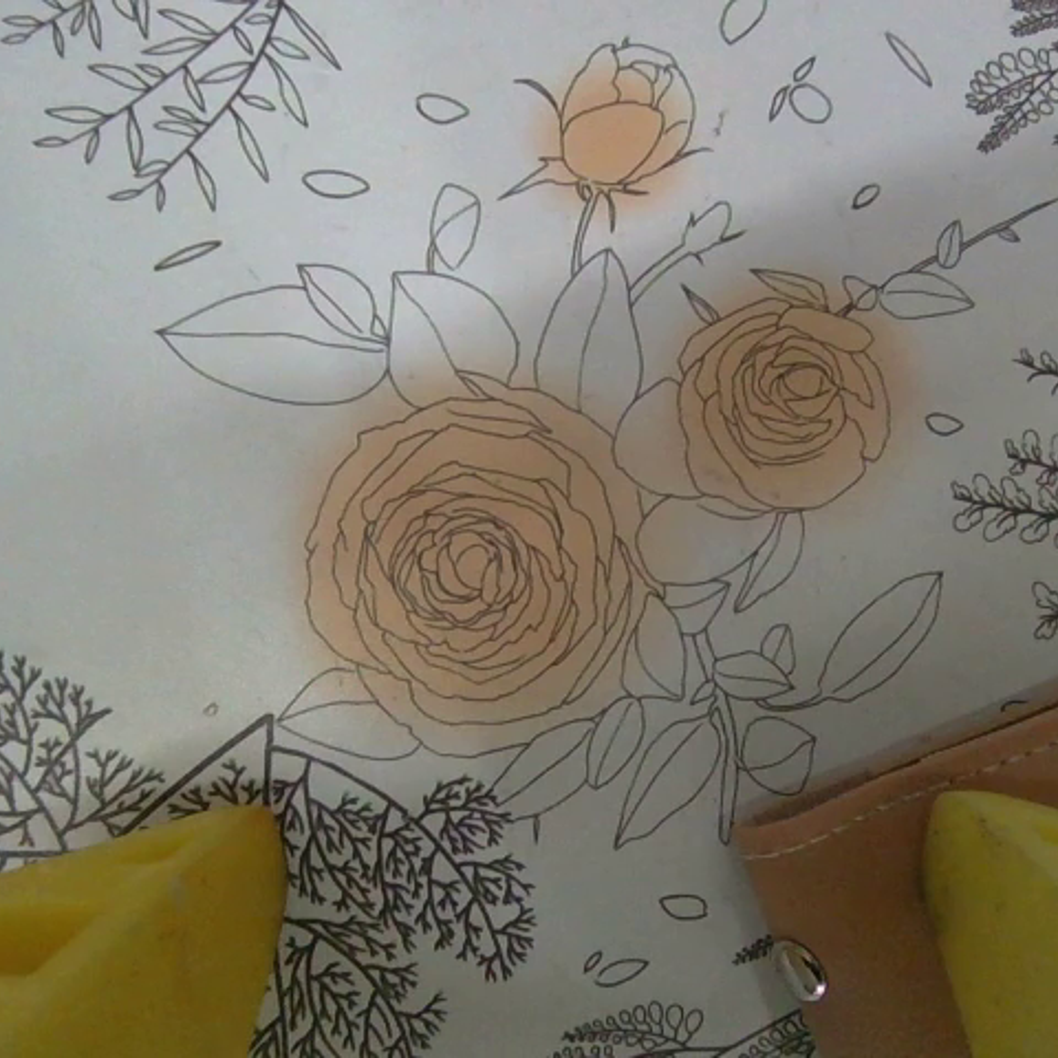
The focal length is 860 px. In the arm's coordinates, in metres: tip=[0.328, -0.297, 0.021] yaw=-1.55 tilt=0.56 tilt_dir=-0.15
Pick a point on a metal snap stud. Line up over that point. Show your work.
Metal snap stud: at (799, 968)
Going straight down, the gripper lands at: (600, 832)
Gap right in the picture ≈ 0.023 m
Gap up in the picture ≈ -0.015 m
Picture right, in the arm's axes = (cos(yaw), sin(yaw)) = (cos(-1.55), sin(-1.55)) = (0.021, -1.000)
Picture up, in the arm's axes = (-sin(yaw), cos(yaw)) = (1.000, 0.021)
Move = gap right · picture right + gap up · picture up = 0.023 · (0.021, -1.000) + (-0.015) · (1.000, 0.021) = (-0.015, -0.023) m
Target = tip + move = (0.328, -0.297) + (-0.015, -0.023) = (0.313, -0.320) m
Length of the move = √((-0.015)² + (-0.023)²) = 0.027 m
Lined up to begin with (within 0.02 m)? 0.027 ≥ 0.02, so no
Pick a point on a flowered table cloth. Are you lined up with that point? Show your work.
Flowered table cloth: at (481, 439)
Going straight down, the gripper lands at: (600, 832)
Gap right in the picture ≈ -0.013 m
Gap up in the picture ≈ 0.045 m
Picture right, in the arm's axes = (cos(yaw), sin(yaw)) = (cos(-1.55), sin(-1.55)) = (0.021, -1.000)
Picture up, in the arm's axes = (-sin(yaw), cos(yaw)) = (1.000, 0.021)
Move = gap right · picture right + gap up · picture up = -0.013 · (0.021, -1.000) + 0.045 · (1.000, 0.021) = (0.045, 0.014) m
Target = tip + move = (0.328, -0.297) + (0.045, 0.014) = (0.373, -0.283) m
Length of the move = √(0.045² + 0.014²) = 0.047 m
Lined up (within 0.02 m)? 0.047 ≥ 0.02, so no
